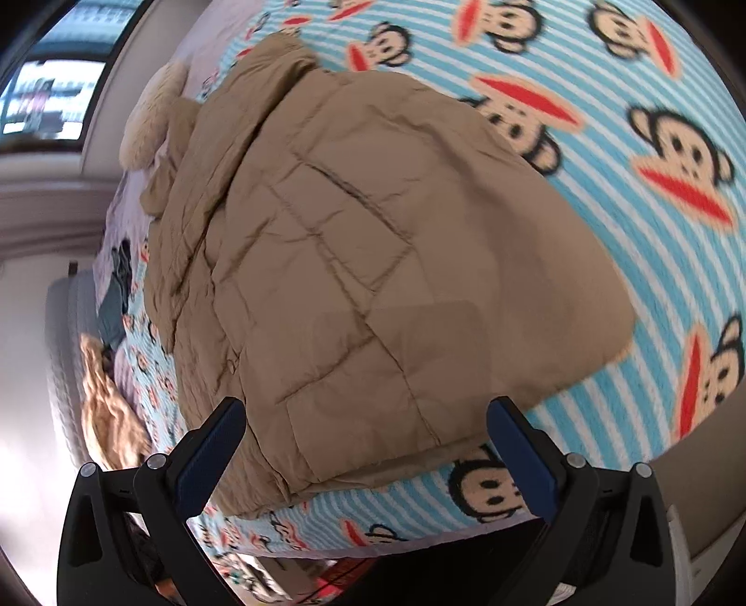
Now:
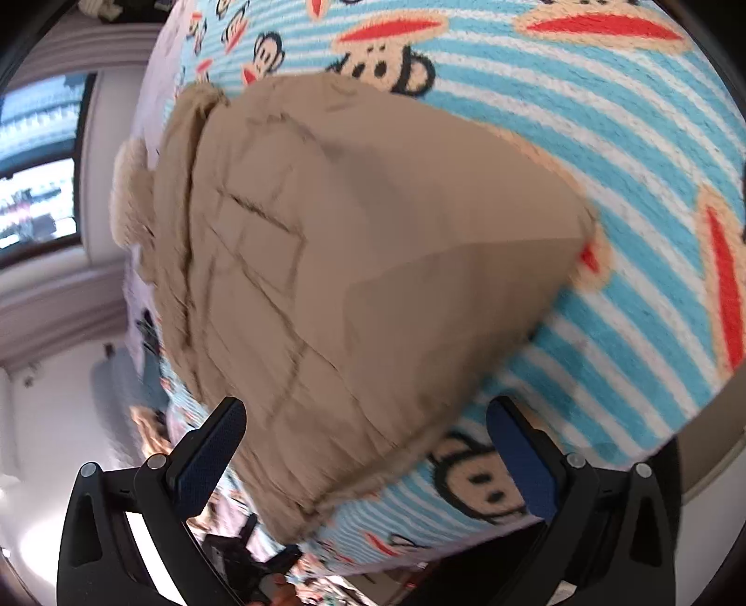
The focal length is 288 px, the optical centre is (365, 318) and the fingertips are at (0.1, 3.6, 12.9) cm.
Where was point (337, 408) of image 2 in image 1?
[385, 402]
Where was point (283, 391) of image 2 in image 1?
[318, 373]
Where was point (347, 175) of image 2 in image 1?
[488, 220]
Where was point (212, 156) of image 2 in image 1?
[300, 119]
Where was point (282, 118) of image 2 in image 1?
[419, 127]
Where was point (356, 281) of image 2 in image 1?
[461, 300]
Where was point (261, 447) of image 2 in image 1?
[266, 424]
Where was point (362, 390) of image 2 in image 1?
[431, 392]
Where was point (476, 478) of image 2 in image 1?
[486, 483]
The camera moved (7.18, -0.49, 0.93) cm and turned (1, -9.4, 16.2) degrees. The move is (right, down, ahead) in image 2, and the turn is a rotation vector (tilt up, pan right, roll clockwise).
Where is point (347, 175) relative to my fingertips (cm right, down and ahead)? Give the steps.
Same point in image 1: (488, 220)
Lens distortion: too large to triangulate
Estimated depth: about 11.0 cm
Right of the camera: about -0.8 cm
Down from the camera: about -6.0 cm
Offset = (right, down, depth) - fingertips = (-0.8, -6.0, 11.0) - (0.1, 3.6, 12.9) = (-0.9, -9.6, -1.9) cm
Between the fingers? no
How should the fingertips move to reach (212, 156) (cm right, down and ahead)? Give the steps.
Same point in image 1: (300, 119)
Lens distortion: too large to triangulate
Estimated depth: about 20.6 cm
Right of the camera: about -14.0 cm
Down from the camera: about -14.8 cm
Offset = (right, down, depth) - fingertips = (-14.0, -14.8, 20.6) - (0.1, 3.6, 12.9) = (-14.1, -18.4, 7.7) cm
Between the fingers? no
